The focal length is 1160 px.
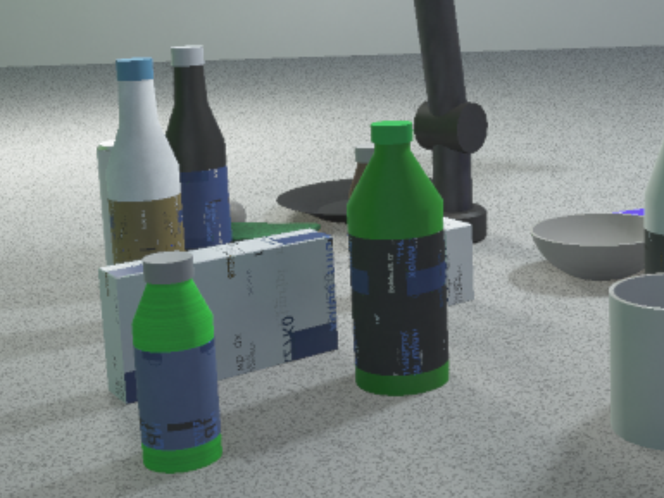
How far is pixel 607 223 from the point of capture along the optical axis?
1.157 meters

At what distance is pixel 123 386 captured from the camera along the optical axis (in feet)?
2.814

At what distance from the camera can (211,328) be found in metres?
0.737

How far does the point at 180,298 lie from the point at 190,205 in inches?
16.16

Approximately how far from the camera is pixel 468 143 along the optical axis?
1223 millimetres

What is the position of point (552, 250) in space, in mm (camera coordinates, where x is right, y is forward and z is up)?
(204, 1065, -3)

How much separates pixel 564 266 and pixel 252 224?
1.175ft

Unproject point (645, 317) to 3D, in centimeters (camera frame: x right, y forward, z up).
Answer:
(19.1, 69.6, -4.3)

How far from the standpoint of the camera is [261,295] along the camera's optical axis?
0.897 metres

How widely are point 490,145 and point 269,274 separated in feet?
3.469

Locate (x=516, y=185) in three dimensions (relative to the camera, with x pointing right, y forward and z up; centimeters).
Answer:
(24.9, 155.3, 8.5)

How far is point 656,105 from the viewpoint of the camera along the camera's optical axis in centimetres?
226.8

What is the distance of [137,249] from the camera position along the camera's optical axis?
998 millimetres

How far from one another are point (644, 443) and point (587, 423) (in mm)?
52

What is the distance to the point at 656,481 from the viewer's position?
67.1cm

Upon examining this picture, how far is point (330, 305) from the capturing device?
0.930 metres
